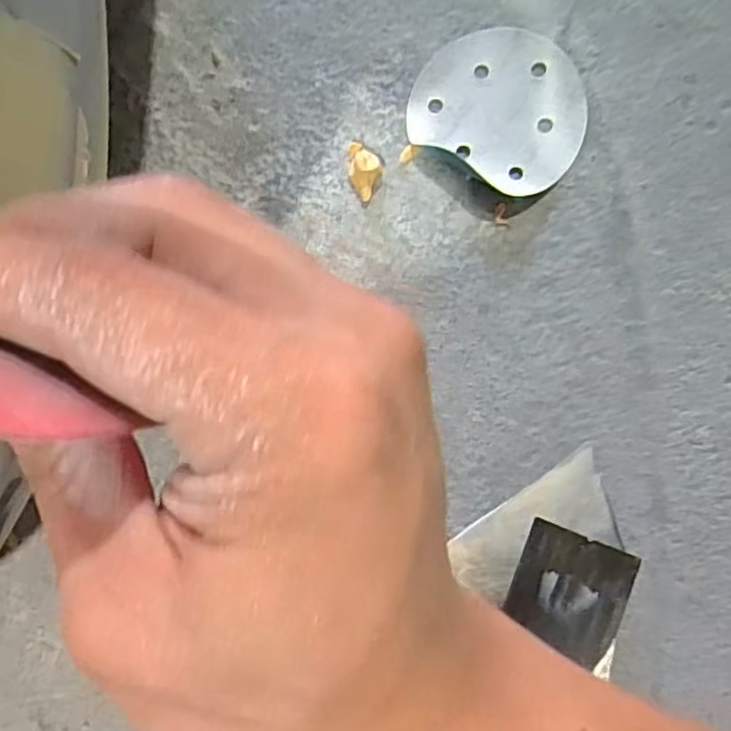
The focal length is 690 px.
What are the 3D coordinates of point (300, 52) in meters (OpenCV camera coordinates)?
(-0.046, -0.224, 0.492)

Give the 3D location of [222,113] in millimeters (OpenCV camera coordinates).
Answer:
(-104, -183, 499)

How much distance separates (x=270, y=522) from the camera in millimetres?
106

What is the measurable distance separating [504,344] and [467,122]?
0.155m

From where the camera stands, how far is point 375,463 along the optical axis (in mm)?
109

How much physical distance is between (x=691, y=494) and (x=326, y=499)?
417mm

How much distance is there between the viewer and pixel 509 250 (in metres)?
0.471

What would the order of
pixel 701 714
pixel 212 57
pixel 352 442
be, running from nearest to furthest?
1. pixel 352 442
2. pixel 701 714
3. pixel 212 57

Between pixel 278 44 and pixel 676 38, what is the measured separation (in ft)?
0.896

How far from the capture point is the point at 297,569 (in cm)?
10.7

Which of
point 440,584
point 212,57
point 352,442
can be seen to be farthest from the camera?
point 212,57

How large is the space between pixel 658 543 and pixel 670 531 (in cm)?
1.1

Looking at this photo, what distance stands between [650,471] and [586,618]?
0.114m

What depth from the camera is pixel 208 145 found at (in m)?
0.498

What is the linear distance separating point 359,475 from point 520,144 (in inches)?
16.20

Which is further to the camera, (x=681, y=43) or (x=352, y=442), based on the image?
(x=681, y=43)

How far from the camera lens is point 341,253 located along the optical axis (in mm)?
483

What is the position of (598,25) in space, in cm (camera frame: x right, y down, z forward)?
(15.8, -23.1, 46.6)

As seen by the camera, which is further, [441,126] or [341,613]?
[441,126]

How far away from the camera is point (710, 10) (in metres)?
0.457

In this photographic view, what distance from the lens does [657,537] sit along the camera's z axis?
45.6 centimetres

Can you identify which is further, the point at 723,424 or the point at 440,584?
the point at 723,424

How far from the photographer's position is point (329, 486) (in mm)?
106
